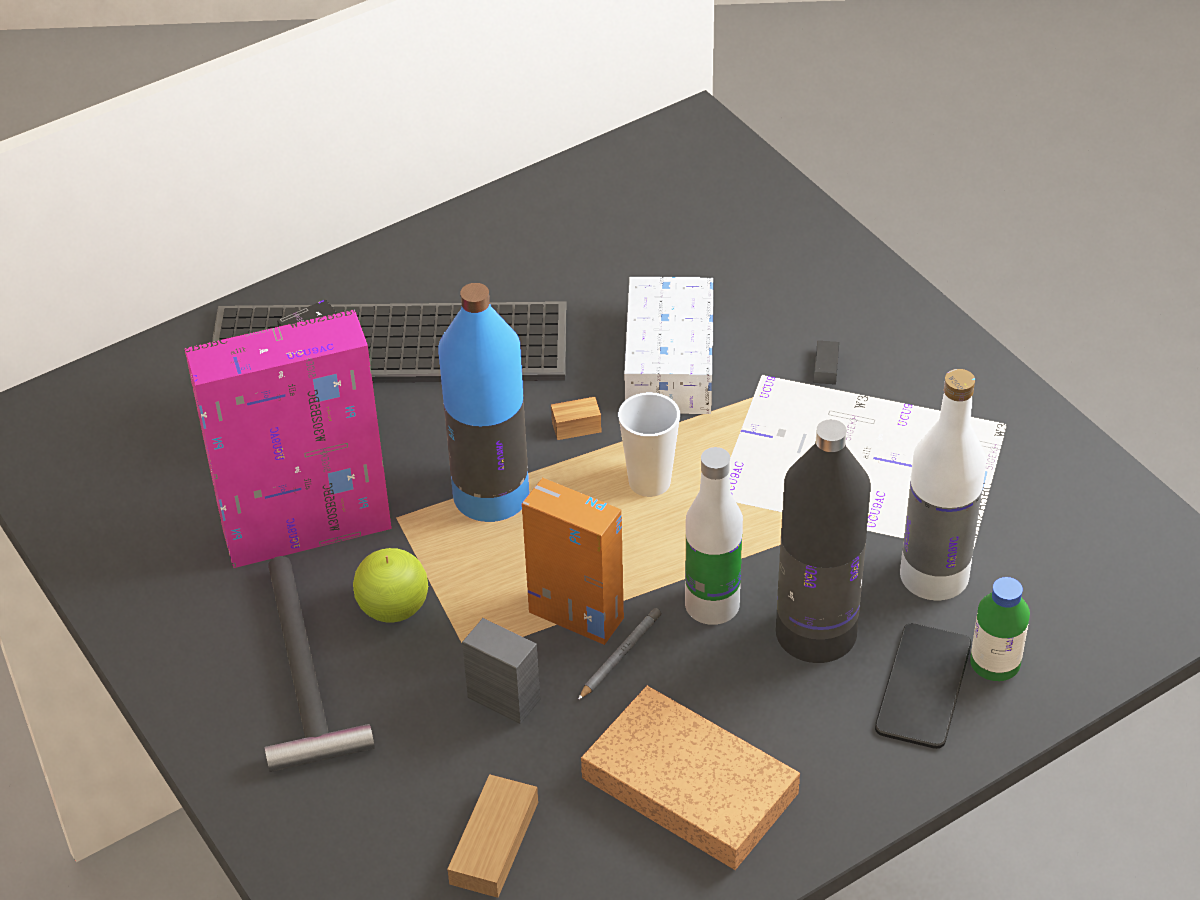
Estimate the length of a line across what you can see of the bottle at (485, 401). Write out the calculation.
Physical size ≈ 8.7 cm
Endpoints: (444, 405), (523, 399)
Size in the image = √((523 − 444)² + (405 − 399)²) = 79 px
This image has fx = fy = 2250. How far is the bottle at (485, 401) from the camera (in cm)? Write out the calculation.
Distance = focal length × physical size ÷ size in the image = 2250 × 8.7 ÷ 79 = 247.8 cm
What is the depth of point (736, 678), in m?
2.39
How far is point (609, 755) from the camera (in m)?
2.28
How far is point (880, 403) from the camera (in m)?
2.67
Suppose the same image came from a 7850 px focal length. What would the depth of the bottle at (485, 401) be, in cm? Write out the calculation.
Distance = focal length × physical size ÷ size in the image = 7850 × 8.7 ÷ 79 = 864.5 cm
